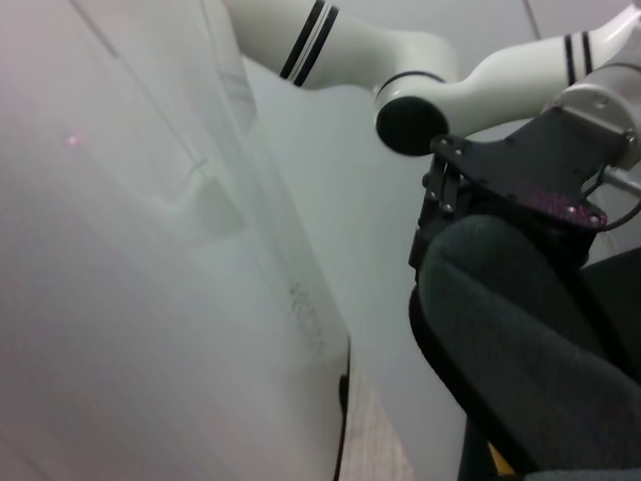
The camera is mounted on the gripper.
What is the depth value of the spot at 609,0 in meters? Answer: 0.763
does the camera sit more than 1.8 metres from the spot at 298,138 Answer: no
How much distance separates the camera from the spot at 349,295 in meters? Answer: 0.907
Need depth of the spot at 363,138 from the camera. Answer in meters. Answer: 0.836
Checking: how far is the spot at 349,295 from the spot at 410,5 in meters? Answer: 0.388
Can you tell how far the spot at 286,103 is from the camera in meters? Answer: 0.835
How far does the spot at 373,188 lie from the point of view of this shot in meters? Answer: 0.857
